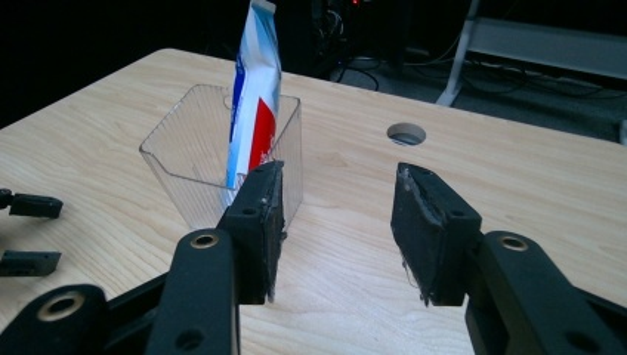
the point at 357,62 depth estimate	200 centimetres.
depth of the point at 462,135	41 centimetres.
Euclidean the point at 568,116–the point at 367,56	113 centimetres.
